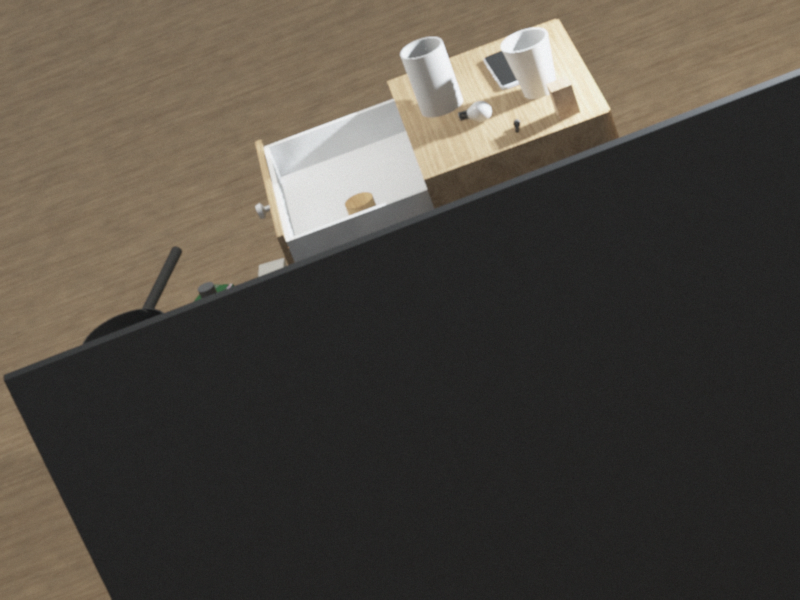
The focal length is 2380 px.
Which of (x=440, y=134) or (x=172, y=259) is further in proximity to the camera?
(x=172, y=259)

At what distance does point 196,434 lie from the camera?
12.334 feet

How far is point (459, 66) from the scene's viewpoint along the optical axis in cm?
418.5

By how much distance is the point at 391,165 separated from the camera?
4154 mm

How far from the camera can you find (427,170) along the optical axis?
388.6 cm

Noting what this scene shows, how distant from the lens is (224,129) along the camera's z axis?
6.908 meters

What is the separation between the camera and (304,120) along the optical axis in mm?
6782

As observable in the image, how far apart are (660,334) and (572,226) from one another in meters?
0.256

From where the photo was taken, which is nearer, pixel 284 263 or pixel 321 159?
pixel 321 159

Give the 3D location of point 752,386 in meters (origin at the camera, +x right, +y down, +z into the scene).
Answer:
(0.579, 0.142, 3.903)

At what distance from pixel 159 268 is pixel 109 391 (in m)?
2.612

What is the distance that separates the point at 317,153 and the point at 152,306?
1.543 feet

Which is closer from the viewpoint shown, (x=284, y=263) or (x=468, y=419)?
(x=468, y=419)

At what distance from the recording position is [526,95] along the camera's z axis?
3987mm

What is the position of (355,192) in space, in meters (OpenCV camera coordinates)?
(-0.077, -0.186, 4.112)

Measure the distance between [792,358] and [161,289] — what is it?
125.2cm

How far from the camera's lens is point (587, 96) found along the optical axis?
3.925 meters
